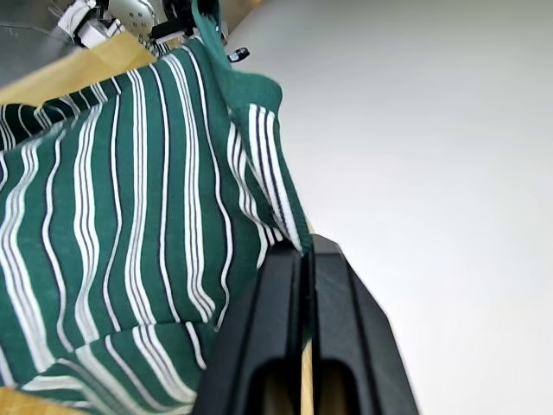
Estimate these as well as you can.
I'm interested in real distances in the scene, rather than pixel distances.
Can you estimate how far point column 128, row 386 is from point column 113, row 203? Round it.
10 centimetres
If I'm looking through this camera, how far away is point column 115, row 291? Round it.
14 centimetres
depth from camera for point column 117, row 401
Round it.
13 centimetres
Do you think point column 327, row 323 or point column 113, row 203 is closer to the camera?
point column 327, row 323
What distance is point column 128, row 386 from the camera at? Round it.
13 centimetres
